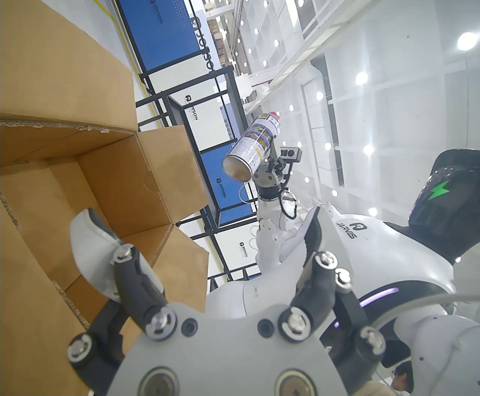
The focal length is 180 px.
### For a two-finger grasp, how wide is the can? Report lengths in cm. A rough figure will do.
6 centimetres.

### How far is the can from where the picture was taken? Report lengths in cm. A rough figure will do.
34 centimetres.

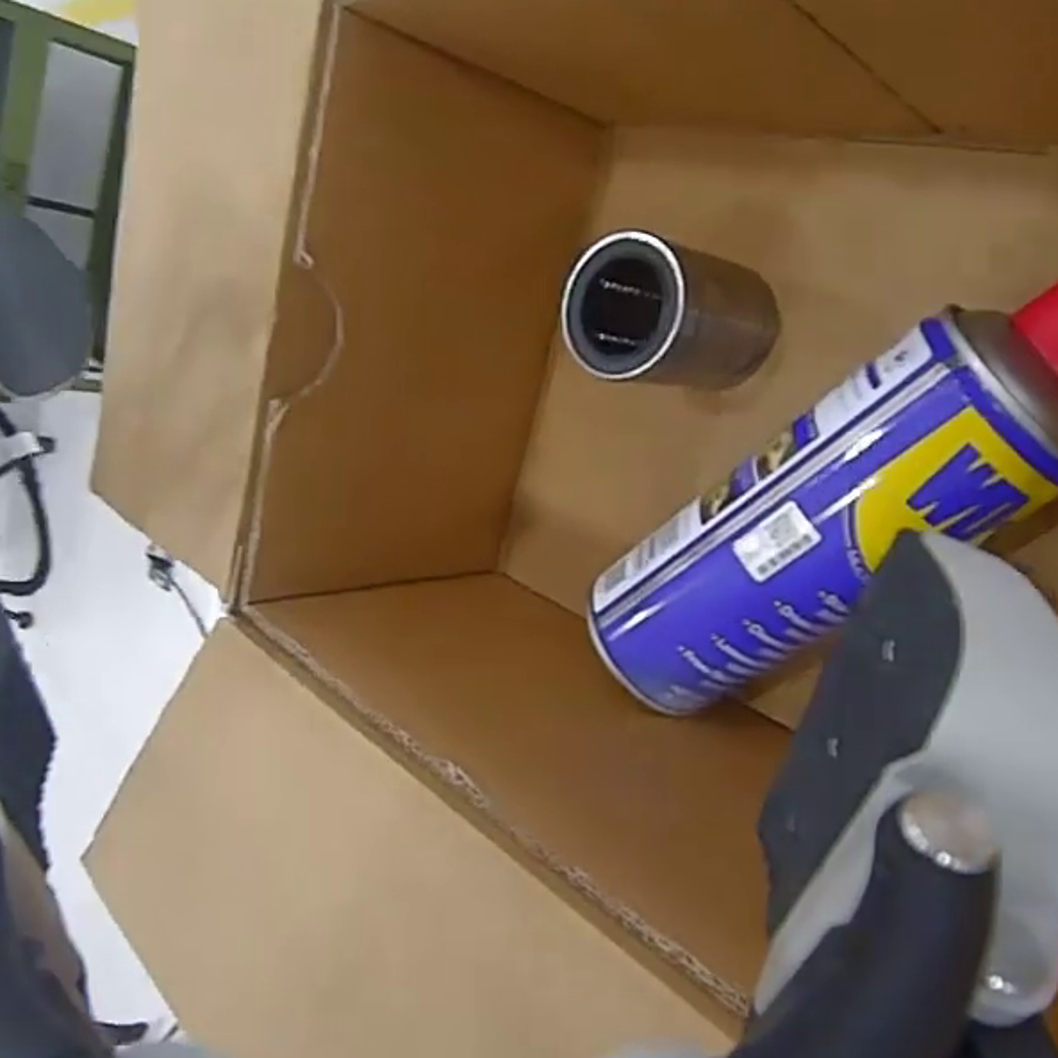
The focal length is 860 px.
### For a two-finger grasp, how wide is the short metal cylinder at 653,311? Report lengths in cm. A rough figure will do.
5 centimetres.

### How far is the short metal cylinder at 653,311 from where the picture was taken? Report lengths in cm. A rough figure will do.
31 centimetres.

